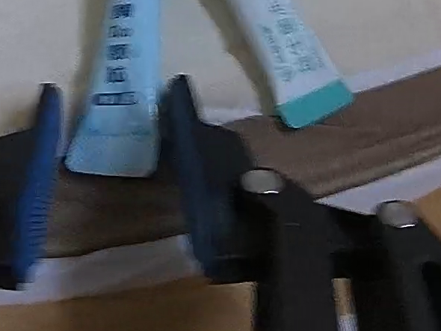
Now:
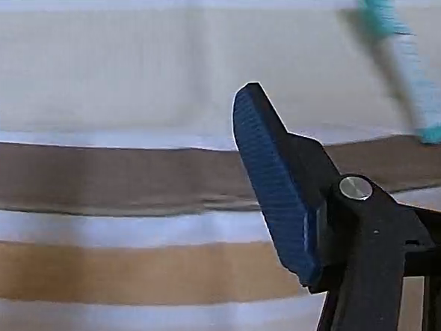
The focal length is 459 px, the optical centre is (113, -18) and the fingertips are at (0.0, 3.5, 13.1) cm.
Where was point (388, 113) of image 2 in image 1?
[226, 79]
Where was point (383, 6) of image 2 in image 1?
out of view
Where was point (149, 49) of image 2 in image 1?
out of view
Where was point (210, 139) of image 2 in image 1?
out of view
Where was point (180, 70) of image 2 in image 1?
out of view
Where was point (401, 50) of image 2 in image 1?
out of view
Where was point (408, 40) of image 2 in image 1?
out of view
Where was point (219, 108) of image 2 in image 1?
out of view
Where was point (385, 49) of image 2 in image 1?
out of view
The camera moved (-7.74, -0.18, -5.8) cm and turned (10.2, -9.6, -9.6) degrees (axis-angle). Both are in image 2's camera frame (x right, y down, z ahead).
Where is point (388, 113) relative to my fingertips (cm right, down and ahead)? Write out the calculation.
Same point in image 1: (226, 79)
Lens distortion: too large to triangulate
Estimated depth: about 17.3 cm
Right of the camera: about 12.3 cm
Down from the camera: about 5.9 cm
From the fingertips = (right, down, depth) - fingertips = (12.3, 5.9, 17.3) - (0.0, 3.5, 13.1) = (12.3, 2.4, 4.2) cm
Would closing now pinch that exact spot? no
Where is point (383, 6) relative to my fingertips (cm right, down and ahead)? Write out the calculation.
Same point in image 1: out of view, so can't triangulate
Estimated depth: about 20.7 cm
Right of the camera: about 13.9 cm
Down from the camera: about 1.2 cm
From the fingertips = (right, down, depth) - fingertips = (13.9, 1.2, 20.7) - (0.0, 3.5, 13.1) = (13.9, -2.3, 7.6) cm
Would closing now pinch that exact spot? no
